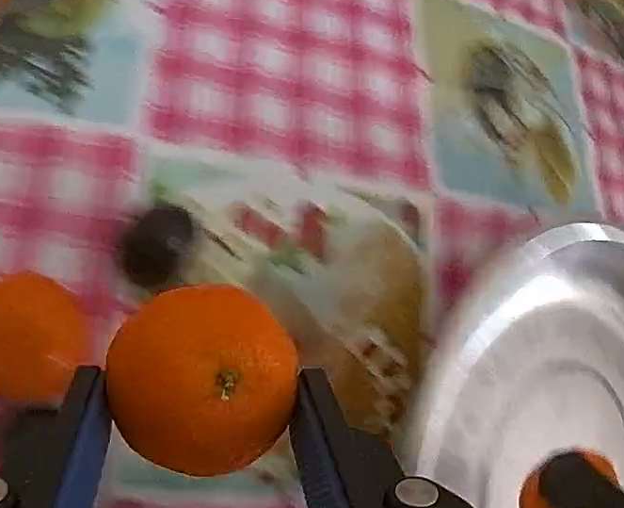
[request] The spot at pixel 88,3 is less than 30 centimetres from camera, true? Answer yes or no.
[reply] Yes.
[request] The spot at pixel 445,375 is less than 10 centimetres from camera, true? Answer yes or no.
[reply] No.
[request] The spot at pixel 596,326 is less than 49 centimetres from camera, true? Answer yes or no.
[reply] Yes.
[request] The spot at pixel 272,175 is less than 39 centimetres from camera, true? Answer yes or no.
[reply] Yes.
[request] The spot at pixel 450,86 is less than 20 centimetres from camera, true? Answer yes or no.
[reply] No.
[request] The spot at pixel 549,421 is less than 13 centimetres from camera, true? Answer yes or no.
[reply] No.
